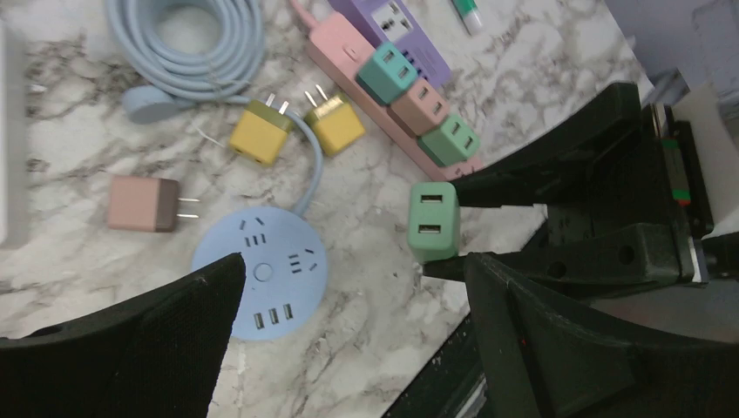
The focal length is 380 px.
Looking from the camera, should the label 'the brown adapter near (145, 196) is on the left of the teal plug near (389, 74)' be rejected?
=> no
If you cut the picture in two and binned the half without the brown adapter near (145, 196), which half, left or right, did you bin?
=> right
